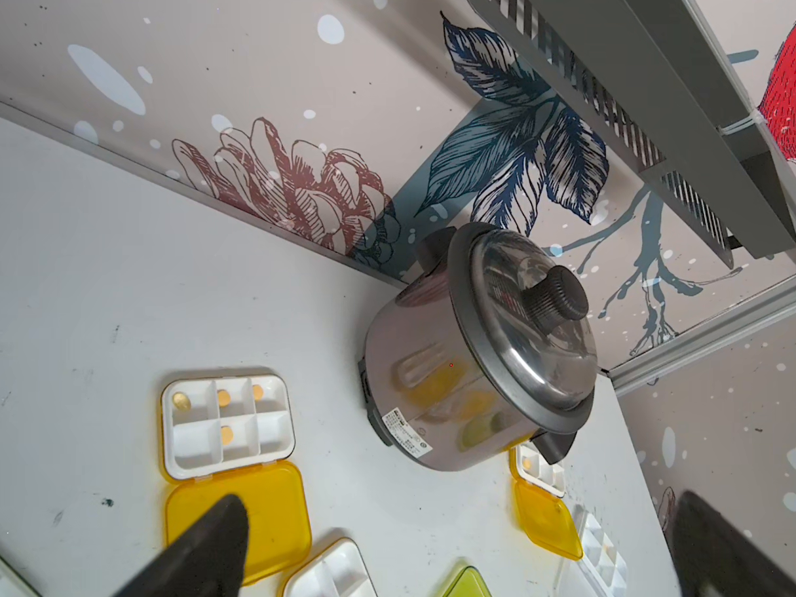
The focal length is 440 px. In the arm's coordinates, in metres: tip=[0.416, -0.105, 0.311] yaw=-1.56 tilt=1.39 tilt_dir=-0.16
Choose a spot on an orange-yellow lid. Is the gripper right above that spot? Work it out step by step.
Orange-yellow lid: at (268, 490)
Going straight down, the gripper lands: below the picture
Gap right in the picture ≈ 0.064 m
Gap up in the picture ≈ 0.113 m
Picture right, in the arm's axes = (cos(yaw), sin(yaw)) = (cos(-1.56), sin(-1.56)) = (0.011, -1.000)
Picture up, in the arm's axes = (-sin(yaw), cos(yaw)) = (1.000, 0.011)
Move = gap right × picture right + gap up × picture up = 0.064 × (0.011, -1.000) + 0.113 × (1.000, 0.011) = (0.114, -0.063) m
New position = tip + move = (0.416, -0.105) + (0.114, -0.063) = (0.530, -0.168) m
Length of the move = √(0.114² + (-0.063)²) = 0.130 m
Lined up (within 0.02 m)? 0.130 ≥ 0.02, so no
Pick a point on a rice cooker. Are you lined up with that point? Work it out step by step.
Rice cooker: at (478, 367)
Going straight down, the gripper lands: below the picture
Gap right in the picture ≈ 0.139 m
Gap up in the picture ≈ 0.173 m
Picture right, in the arm's axes = (cos(yaw), sin(yaw)) = (cos(-1.56), sin(-1.56)) = (0.011, -1.000)
Picture up, in the arm's axes = (-sin(yaw), cos(yaw)) = (1.000, 0.011)
Move = gap right × picture right + gap up × picture up = 0.139 × (0.011, -1.000) + 0.173 × (1.000, 0.011) = (0.175, -0.137) m
New position = tip + move = (0.416, -0.105) + (0.175, -0.137) = (0.591, -0.242) m
Length of the move = √(0.175² + (-0.137)²) = 0.222 m
Lined up (within 0.02 m)? 0.222 ≥ 0.02, so no
